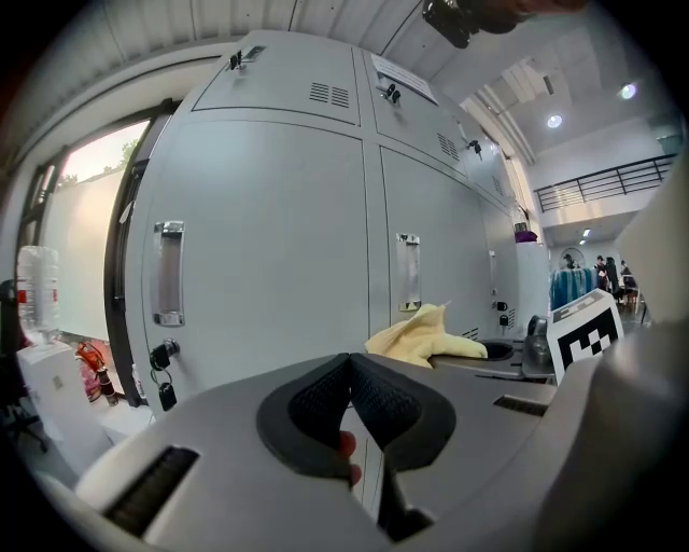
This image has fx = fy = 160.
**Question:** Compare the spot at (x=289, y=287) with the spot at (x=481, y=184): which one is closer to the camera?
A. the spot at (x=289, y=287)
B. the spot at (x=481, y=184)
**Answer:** A

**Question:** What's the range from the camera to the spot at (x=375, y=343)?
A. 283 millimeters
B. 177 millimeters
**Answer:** B

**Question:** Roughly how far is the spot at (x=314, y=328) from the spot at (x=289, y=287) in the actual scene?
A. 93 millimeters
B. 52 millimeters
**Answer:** B

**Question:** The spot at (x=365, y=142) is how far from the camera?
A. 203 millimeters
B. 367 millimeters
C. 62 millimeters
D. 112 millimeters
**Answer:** A

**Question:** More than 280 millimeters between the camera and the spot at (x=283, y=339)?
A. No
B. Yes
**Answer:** A

